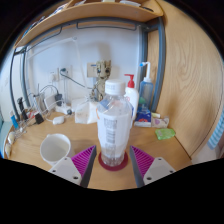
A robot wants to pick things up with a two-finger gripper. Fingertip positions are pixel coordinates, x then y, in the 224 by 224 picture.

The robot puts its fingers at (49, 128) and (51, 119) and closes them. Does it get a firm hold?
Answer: No

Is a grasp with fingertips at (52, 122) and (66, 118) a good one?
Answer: Yes

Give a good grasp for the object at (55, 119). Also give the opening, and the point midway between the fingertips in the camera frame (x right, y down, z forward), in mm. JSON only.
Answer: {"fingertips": [[52, 122], [65, 120]], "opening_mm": 71, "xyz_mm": [-244, 47, 341]}

